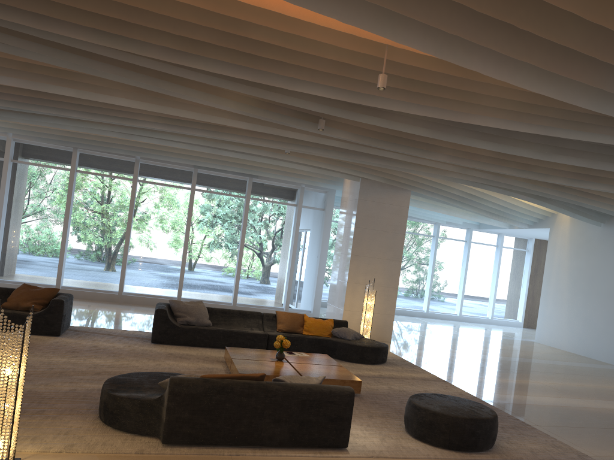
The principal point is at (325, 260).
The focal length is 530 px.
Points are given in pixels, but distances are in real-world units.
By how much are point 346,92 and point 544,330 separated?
40.9 ft

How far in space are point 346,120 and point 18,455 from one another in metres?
5.55

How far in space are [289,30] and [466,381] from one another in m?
6.29

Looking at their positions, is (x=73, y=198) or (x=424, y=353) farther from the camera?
(x=73, y=198)

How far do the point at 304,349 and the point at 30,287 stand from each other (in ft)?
15.1

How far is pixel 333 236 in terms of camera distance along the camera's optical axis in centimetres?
1854

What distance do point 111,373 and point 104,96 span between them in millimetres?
3821

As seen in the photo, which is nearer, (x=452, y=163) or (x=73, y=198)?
(x=452, y=163)

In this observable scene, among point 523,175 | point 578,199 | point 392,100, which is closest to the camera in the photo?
point 392,100

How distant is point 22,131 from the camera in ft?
39.1

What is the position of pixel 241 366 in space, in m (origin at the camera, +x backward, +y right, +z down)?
(-6.79, -1.07, 1.36)

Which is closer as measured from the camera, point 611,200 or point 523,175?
point 523,175

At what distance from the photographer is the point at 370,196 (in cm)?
1191

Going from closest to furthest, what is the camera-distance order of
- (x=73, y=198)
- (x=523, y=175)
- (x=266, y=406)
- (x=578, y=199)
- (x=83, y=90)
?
(x=266, y=406) → (x=83, y=90) → (x=523, y=175) → (x=578, y=199) → (x=73, y=198)

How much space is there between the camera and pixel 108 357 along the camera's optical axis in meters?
7.26

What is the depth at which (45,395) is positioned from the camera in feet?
17.5

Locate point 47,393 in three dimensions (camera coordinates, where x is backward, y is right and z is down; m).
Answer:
(-5.41, -2.83, 1.36)

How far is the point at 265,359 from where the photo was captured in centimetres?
742

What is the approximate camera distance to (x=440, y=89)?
5808 millimetres

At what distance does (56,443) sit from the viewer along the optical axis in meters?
4.23

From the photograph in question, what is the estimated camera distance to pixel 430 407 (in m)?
5.49

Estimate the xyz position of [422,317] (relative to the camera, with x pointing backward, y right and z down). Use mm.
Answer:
(-19416, 3542, 2065)

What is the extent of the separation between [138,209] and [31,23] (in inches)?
333
